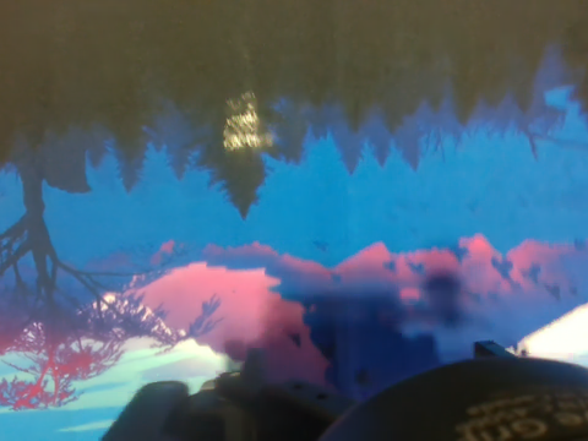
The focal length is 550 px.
Quick one: depth of pixel x=364, y=81 (cm)? Digits only.
42.4
distance from pixel x=582, y=266 to pixel x=437, y=333 (cm)? Digits only.
12.3
Need depth of pixel x=112, y=59 from the camera. I need it in cm. Digits only.
41.3
How far into the scene is pixel x=437, y=333, counting from the camera (cm)? Digits only.
43.5
